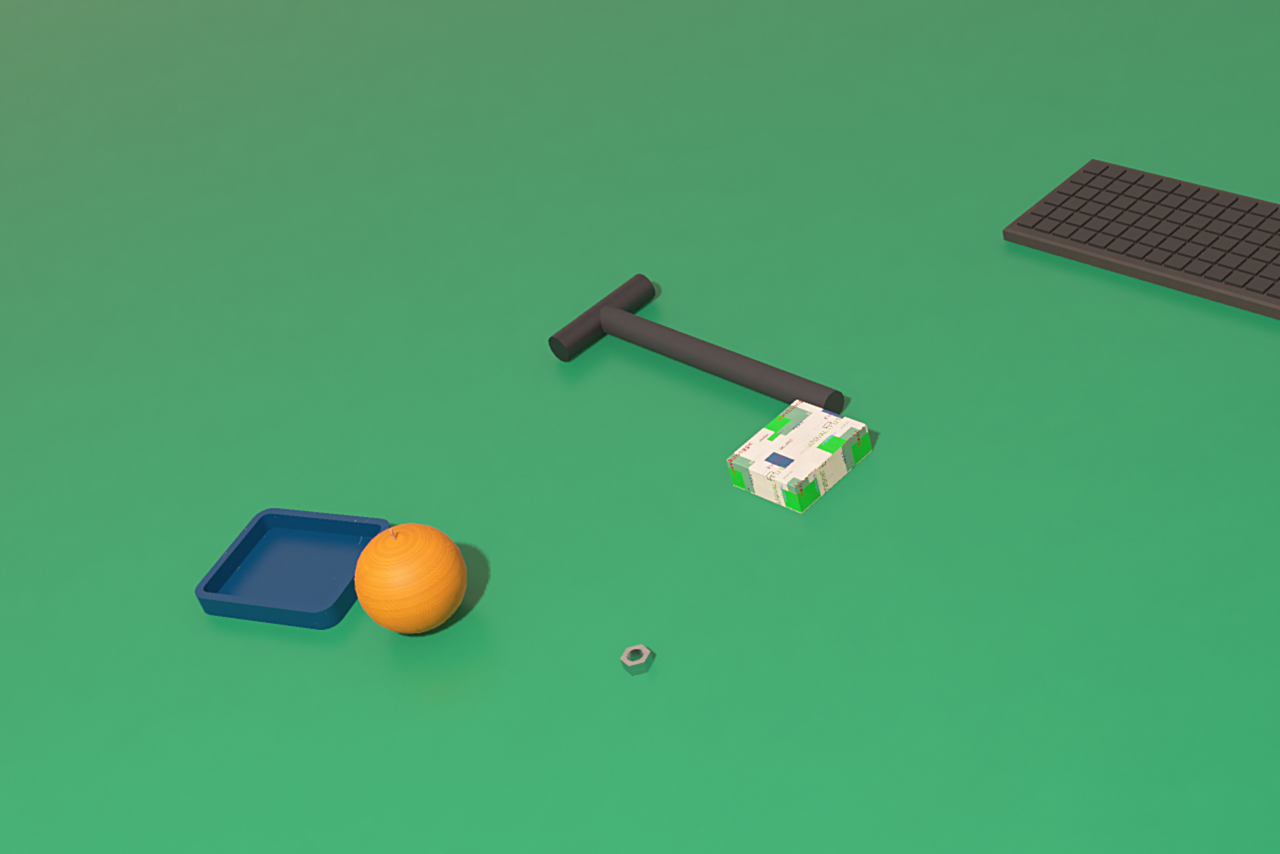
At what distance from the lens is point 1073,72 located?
188.5 cm

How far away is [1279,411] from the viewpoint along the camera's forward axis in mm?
1397

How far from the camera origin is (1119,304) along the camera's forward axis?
1.55 m

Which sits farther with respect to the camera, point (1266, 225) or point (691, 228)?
point (691, 228)

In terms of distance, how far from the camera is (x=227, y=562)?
5.085 ft

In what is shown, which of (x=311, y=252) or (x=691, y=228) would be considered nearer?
(x=691, y=228)

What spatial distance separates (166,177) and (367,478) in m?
0.77

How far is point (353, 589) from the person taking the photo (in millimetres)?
1487

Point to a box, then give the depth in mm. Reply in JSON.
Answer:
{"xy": [799, 455], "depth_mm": 1453}

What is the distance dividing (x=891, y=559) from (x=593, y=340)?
430 millimetres

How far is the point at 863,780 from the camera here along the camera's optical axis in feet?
3.97

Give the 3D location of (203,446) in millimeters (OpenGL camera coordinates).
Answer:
(-399, -18, -1732)

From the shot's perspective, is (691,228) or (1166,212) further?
(691,228)

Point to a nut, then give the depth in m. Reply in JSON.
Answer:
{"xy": [636, 655], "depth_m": 1.353}

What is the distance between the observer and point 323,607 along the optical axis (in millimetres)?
1465

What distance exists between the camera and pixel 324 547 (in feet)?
5.10

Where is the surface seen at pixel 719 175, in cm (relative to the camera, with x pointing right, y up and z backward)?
(8.0, 25.2, -189.7)

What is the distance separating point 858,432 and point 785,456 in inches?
2.35

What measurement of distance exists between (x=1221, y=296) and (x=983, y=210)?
0.27 metres
